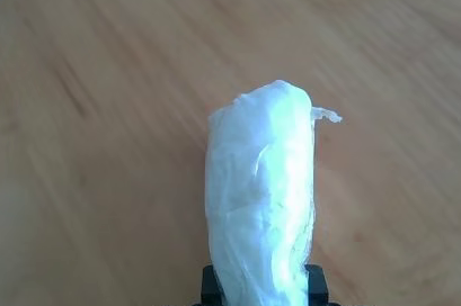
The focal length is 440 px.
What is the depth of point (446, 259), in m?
0.196
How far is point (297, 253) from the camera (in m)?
0.159
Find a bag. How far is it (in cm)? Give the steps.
Pixel: (263, 208)
Edges: (206, 217), (313, 226)
Span in the image = √((313 − 206)² + (226 − 217)²) = 107 px
True span ≈ 4.1 cm
Distance from the camera = focal length × true span ÷ span in the image = 440 × 4.1 ÷ 107 = 16.9 cm
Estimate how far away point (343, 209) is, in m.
0.209
